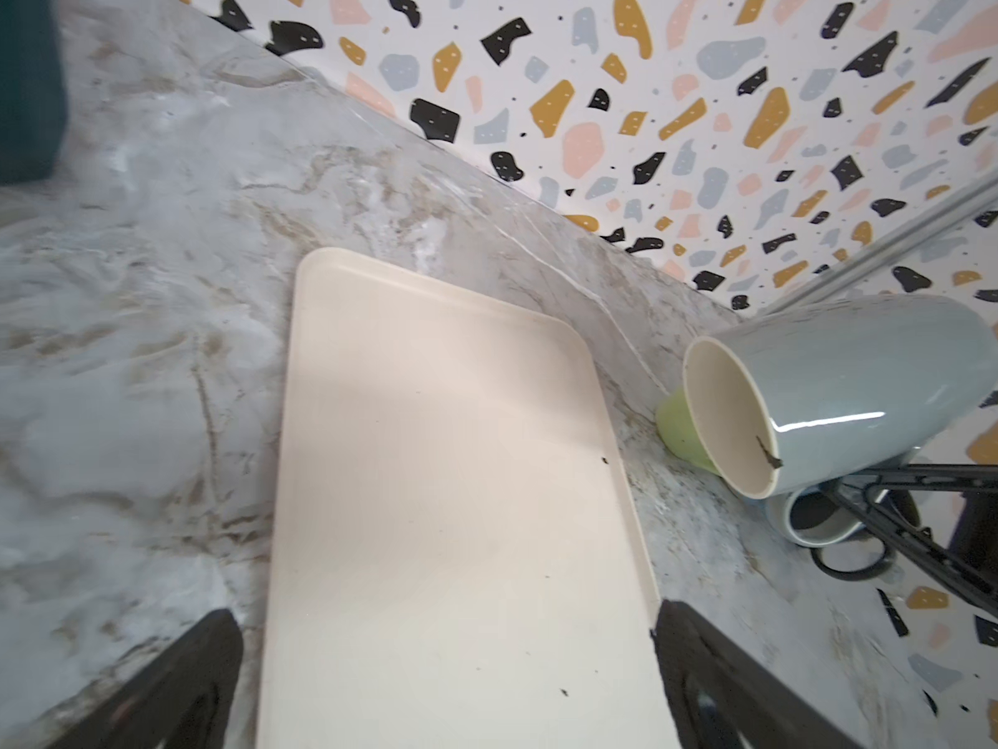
how much the gripper must go left-right, up-down and front-back for touching the mug seen at (818, 388), in centimeters? Digits only. Count right and down and forward as positive. Answer: [16.1, -0.6, 10.2]
how much the gripper must go left-right, up-down and front-back for touching the marble, in centimeters? Digits only. Count right and down and forward as positive. Answer: [-18.6, -2.8, 13.9]
Is the beige tray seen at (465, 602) left or right of the gripper, and by how much, in centimeters? Digits only. Count right as positive. Answer: 0.8
